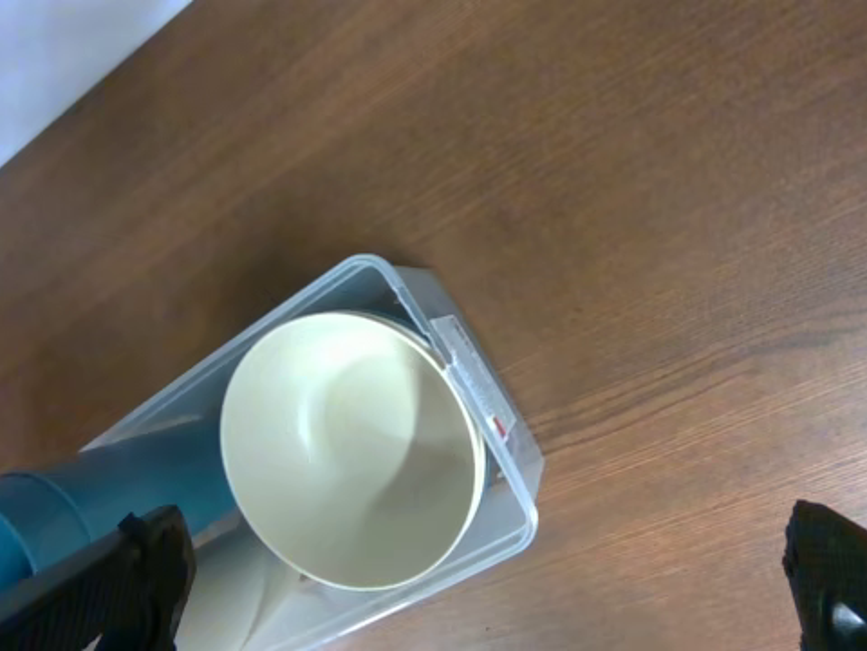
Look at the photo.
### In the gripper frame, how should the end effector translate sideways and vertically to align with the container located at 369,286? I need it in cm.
left 6.4 / down 5.2

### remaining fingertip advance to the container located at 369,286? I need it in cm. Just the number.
25.0

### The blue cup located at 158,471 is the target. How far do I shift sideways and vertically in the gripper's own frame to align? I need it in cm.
left 19.9 / down 16.3

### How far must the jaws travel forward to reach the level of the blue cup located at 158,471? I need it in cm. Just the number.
21.8

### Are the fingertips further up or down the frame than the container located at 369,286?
down

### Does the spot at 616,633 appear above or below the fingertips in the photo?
below

